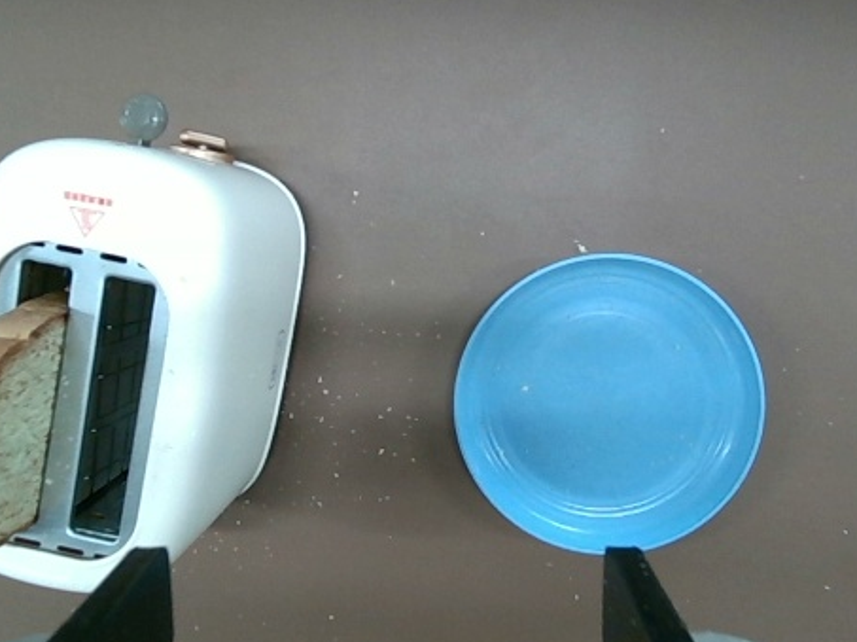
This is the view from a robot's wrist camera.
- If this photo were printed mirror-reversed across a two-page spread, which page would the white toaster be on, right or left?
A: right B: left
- A
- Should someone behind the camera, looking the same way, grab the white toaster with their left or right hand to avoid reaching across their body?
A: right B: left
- B
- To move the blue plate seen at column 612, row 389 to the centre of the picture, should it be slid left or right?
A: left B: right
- A
